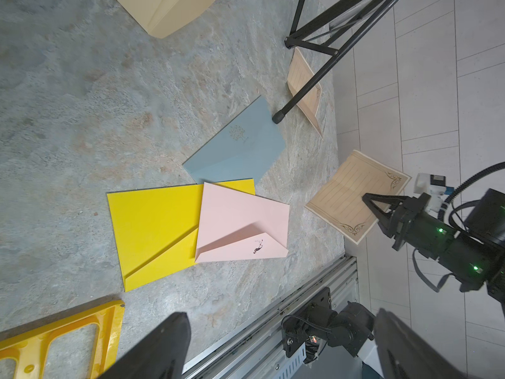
If the aim is to nudge the pink envelope at column 242, row 231 so it ends up nearer the yellow envelope at column 154, row 216, should the gripper contact the pink envelope at column 242, row 231 on its right or left side from the camera's perspective?

Right

Would sliding the yellow envelope at column 154, row 216 a little leftward in the image bring it nearer to the pink envelope at column 242, row 231?

No

